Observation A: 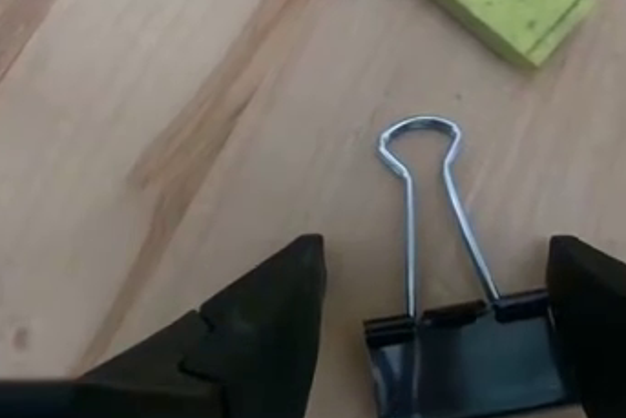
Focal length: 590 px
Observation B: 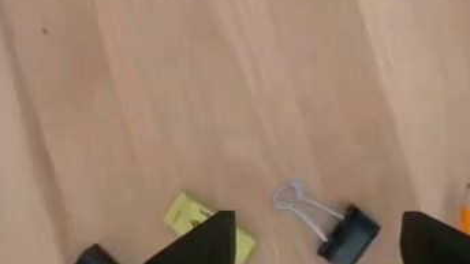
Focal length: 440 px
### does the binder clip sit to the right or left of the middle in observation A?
Right

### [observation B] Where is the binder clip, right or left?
Right

